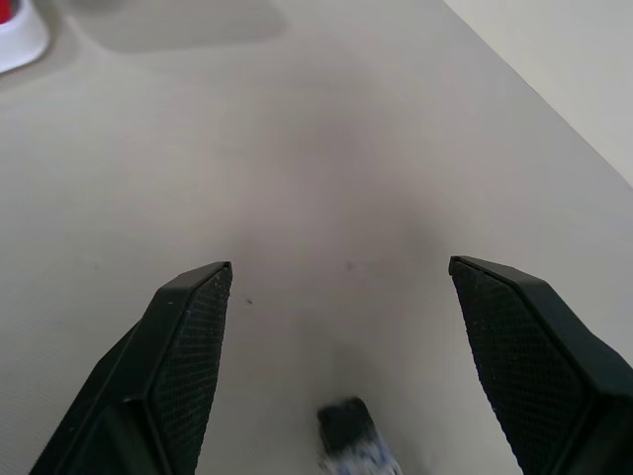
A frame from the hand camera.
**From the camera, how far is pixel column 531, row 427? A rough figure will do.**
7 centimeters

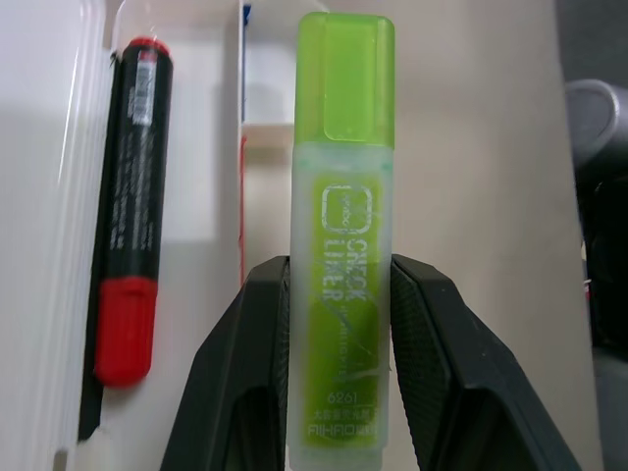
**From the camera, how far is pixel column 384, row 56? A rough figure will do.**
9 centimeters

